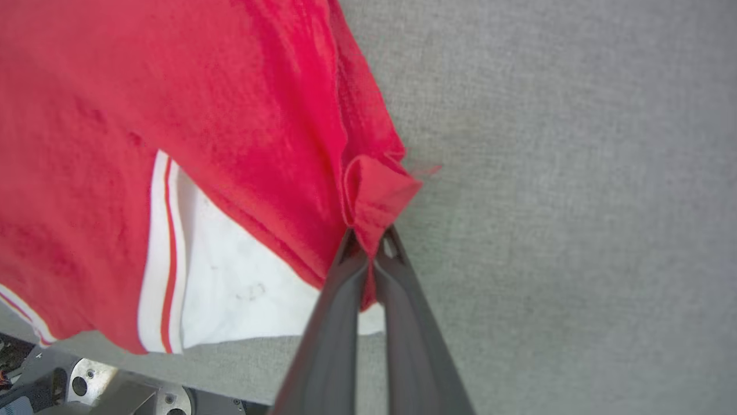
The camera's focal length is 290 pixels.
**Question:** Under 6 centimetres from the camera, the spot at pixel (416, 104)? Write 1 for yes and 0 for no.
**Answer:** 0

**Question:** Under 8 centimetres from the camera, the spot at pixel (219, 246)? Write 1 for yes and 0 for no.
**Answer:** 0

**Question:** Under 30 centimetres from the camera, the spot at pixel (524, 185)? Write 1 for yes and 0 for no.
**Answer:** 1

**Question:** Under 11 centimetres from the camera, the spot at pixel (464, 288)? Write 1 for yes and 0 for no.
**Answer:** 0

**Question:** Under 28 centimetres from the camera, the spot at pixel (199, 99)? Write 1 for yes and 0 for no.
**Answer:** 1

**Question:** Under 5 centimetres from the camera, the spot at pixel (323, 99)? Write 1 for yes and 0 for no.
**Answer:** 0

